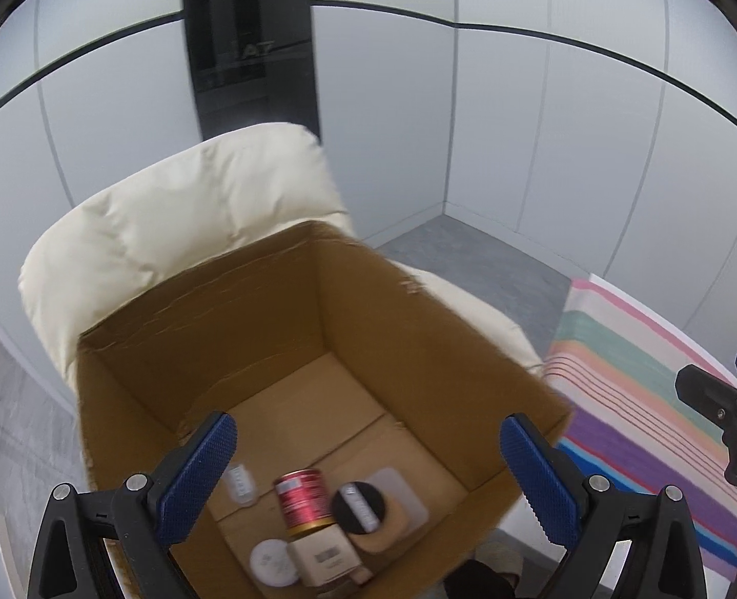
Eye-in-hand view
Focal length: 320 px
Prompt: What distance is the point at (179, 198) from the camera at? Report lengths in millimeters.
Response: 369

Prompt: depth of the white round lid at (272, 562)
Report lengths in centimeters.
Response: 22.6

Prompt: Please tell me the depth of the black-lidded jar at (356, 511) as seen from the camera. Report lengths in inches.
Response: 9.5

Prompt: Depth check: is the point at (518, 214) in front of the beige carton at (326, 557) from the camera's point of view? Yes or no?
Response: no

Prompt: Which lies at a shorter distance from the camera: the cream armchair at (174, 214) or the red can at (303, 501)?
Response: red can

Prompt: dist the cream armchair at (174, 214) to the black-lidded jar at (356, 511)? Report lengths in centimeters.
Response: 42.8

